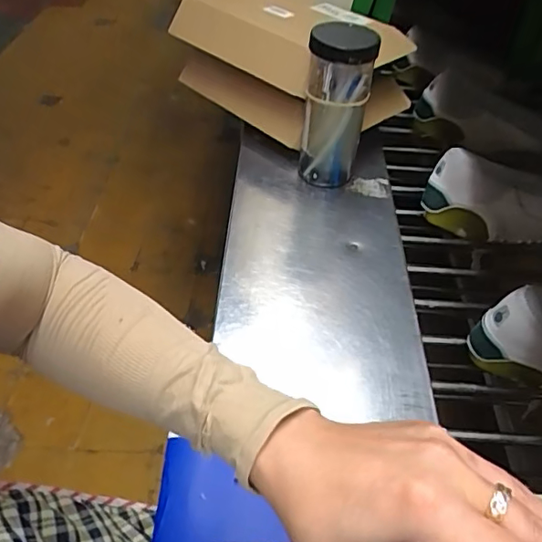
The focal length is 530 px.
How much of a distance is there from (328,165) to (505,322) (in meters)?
0.337

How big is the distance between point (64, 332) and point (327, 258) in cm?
42.1

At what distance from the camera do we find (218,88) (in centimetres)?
88.9

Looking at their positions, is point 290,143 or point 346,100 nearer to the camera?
point 346,100

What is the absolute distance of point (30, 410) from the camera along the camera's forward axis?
140.1 centimetres

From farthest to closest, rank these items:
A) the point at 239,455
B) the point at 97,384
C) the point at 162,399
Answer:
the point at 97,384
the point at 162,399
the point at 239,455

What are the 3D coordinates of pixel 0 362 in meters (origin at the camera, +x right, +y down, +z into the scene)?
(-0.755, 0.256, 1.467)

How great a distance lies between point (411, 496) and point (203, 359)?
12.9cm

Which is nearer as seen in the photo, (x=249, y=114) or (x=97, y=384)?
(x=97, y=384)

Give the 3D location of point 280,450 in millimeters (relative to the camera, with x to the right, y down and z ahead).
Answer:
(4, 84, 246)

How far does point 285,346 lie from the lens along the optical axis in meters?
0.595

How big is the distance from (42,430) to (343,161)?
42.58 inches

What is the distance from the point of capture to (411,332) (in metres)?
0.608

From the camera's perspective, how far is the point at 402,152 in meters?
0.966

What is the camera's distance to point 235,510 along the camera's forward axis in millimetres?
436

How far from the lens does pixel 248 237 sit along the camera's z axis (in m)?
0.718

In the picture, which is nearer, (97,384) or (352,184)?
(97,384)

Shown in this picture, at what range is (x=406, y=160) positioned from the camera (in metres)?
0.954

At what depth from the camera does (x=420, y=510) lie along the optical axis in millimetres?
205

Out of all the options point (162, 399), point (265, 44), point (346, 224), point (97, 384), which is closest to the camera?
point (162, 399)

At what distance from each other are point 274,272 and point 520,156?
0.621 m

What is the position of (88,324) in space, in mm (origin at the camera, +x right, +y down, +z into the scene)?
(-110, 32, 317)

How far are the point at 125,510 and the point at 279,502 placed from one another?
35.9 cm
